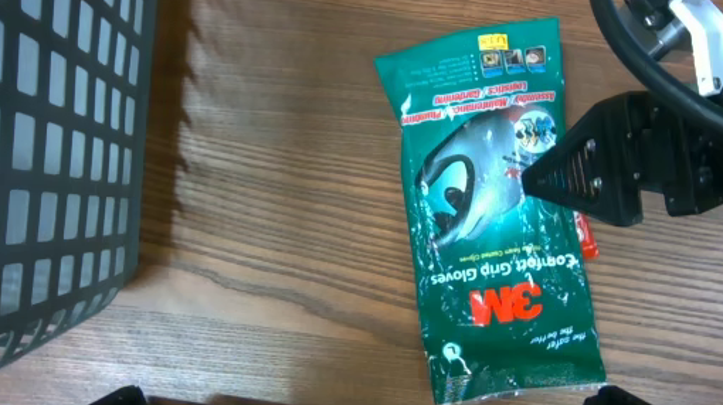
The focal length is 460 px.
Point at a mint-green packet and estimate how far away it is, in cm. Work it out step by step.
Pixel: (475, 84)
Edges: (465, 31), (519, 393)
Size in pixels = √((519 - 465)² + (393 - 31)²) = 366 px
Real size ≈ 28.4 cm
Depth = focal length × real size / size in pixels = 460 × 28.4 / 366 = 35.7 cm
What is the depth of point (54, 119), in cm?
24.4
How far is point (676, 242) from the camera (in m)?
0.381
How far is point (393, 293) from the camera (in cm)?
38.6
